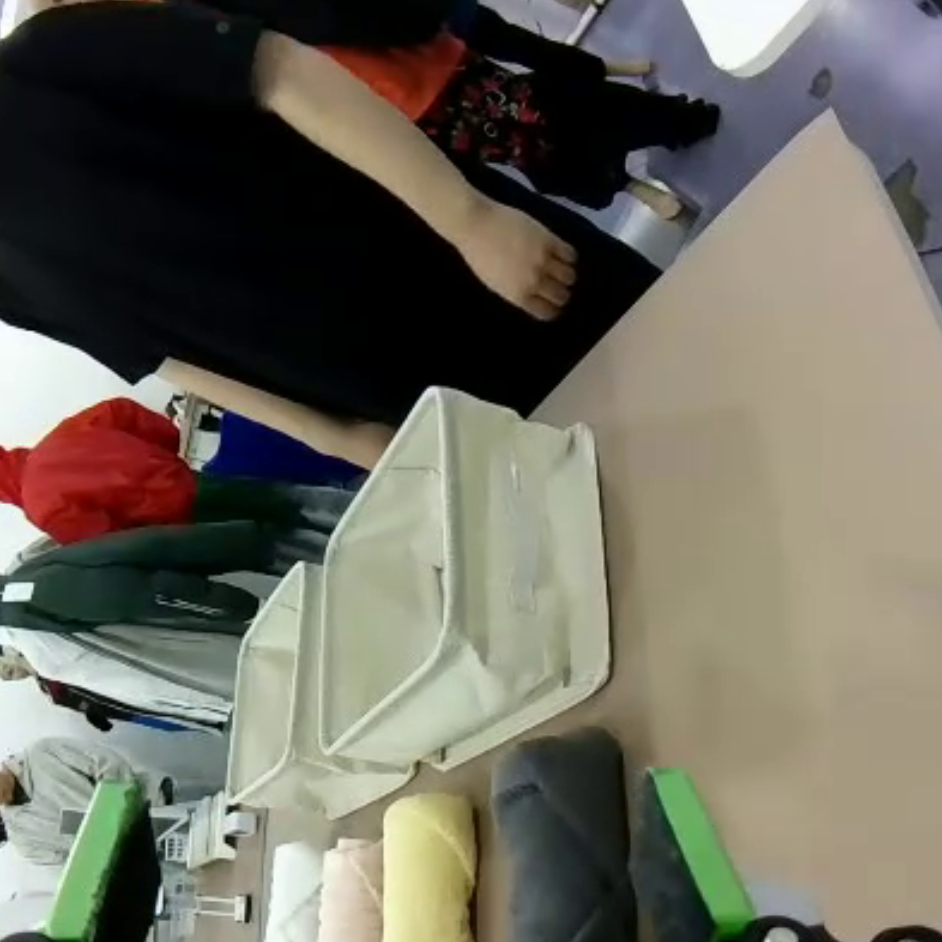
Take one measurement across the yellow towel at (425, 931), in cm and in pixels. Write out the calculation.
True size ≈ 6.9 cm
Edge pixels: (384, 931), (471, 931)
Apparent size = 471 - 384 = 87 px
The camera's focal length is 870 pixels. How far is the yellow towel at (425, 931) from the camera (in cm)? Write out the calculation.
Distance = focal length * true size / apparent size = 870 * 6.9 / 87 = 69.0 cm
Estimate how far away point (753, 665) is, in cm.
45.5
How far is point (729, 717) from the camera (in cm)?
46.4
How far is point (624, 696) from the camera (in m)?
0.56
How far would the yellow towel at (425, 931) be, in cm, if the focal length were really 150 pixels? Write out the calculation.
Distance = focal length * true size / apparent size = 150 * 6.9 / 87 = 11.9 cm
